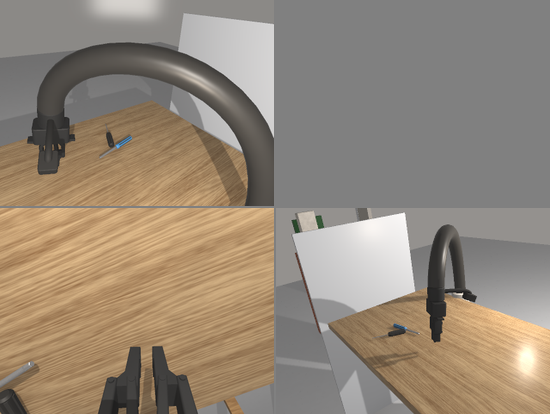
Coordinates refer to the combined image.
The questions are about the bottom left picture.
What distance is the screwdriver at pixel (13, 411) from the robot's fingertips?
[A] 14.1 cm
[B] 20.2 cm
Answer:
B
